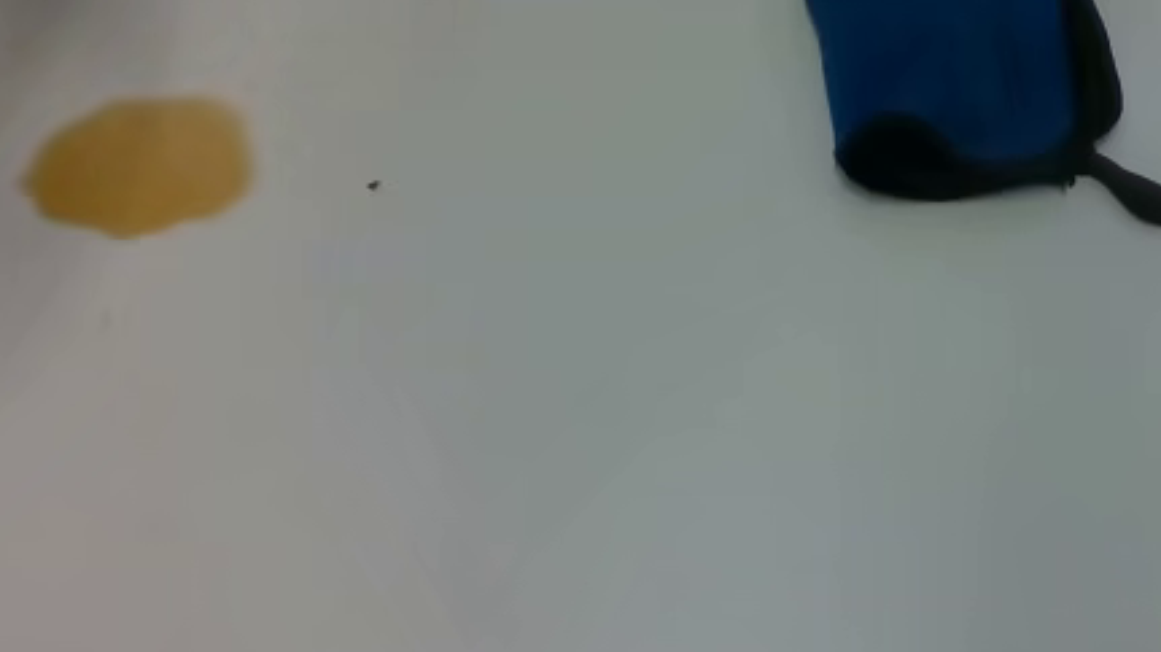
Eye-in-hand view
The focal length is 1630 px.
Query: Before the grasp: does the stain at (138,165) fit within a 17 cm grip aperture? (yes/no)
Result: Yes
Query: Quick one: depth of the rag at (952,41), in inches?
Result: 24.0 in from the camera.
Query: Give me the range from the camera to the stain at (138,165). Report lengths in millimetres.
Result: That's 597 mm.
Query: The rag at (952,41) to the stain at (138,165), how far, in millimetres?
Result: About 299 mm.
